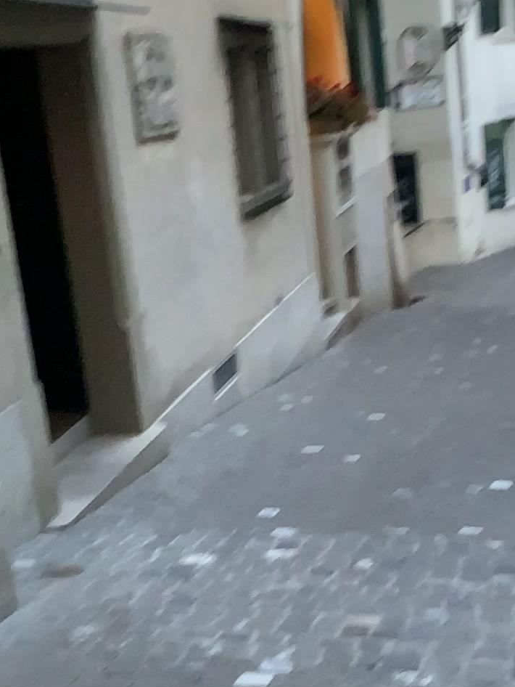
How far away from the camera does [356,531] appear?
4763 mm

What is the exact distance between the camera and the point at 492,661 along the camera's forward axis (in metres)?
3.28

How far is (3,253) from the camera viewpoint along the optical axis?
16.2 feet

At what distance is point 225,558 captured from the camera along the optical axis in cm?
445
